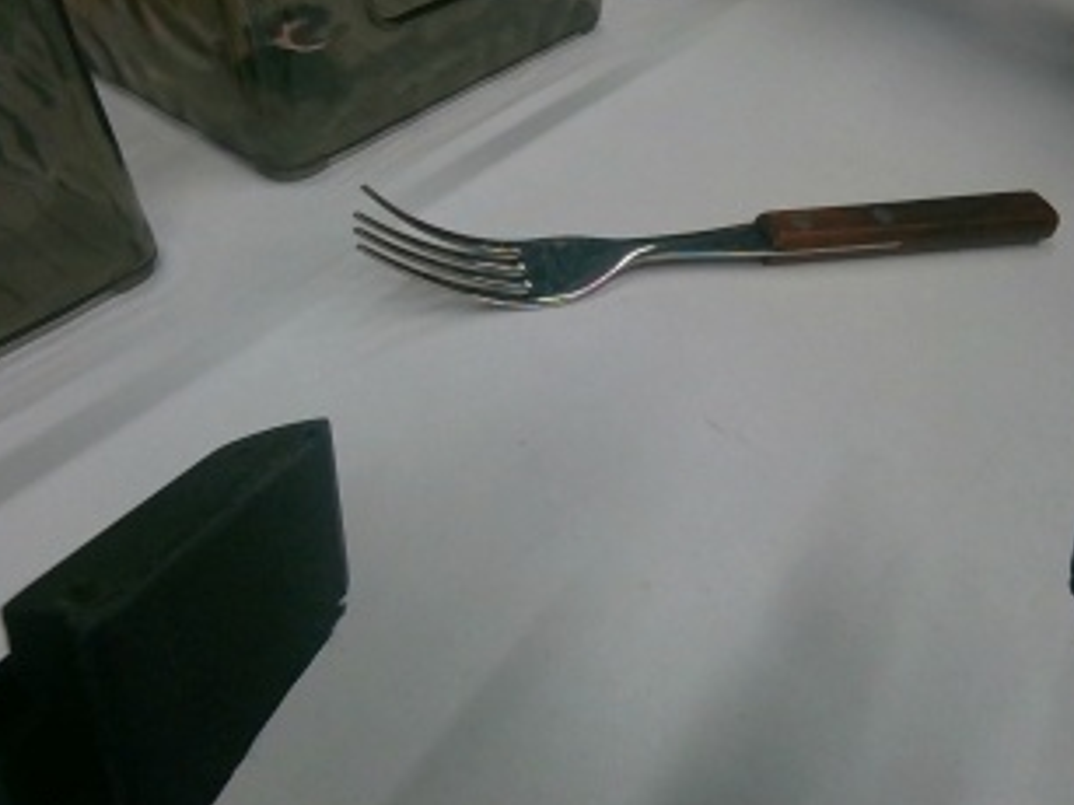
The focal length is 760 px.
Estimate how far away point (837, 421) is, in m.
0.18
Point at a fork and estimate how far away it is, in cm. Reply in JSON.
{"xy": [530, 271], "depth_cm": 19.0}
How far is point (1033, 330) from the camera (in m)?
0.21
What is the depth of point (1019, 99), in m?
0.30
